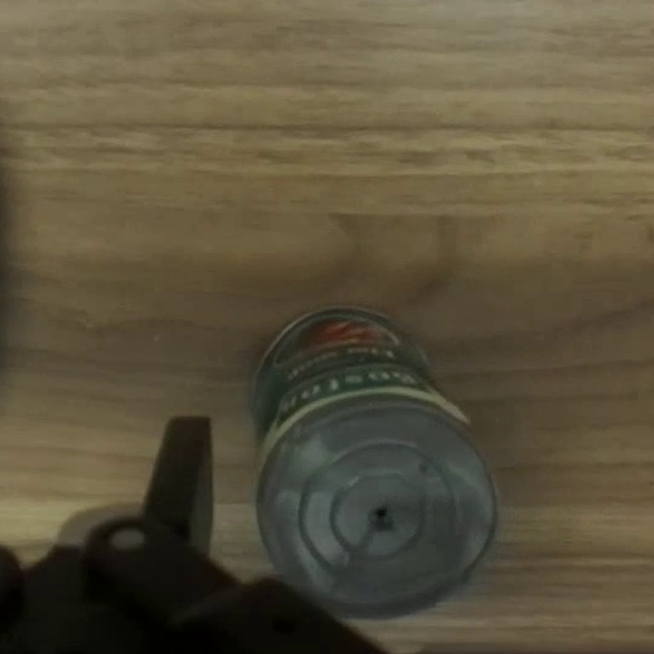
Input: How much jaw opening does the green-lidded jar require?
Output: roughly 4 centimetres
